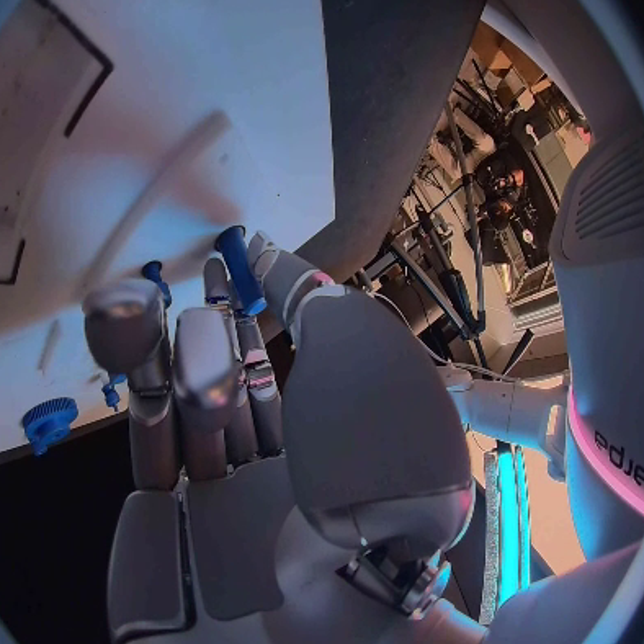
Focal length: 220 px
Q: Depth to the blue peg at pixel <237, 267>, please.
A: I'd say 4.6 inches.
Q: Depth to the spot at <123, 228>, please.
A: I'd say 2.7 inches.
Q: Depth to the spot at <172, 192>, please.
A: I'd say 2.9 inches.
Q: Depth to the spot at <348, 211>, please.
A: I'd say 9.6 inches.
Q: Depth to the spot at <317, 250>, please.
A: I'd say 11.1 inches.
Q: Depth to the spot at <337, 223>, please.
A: I'd say 9.8 inches.
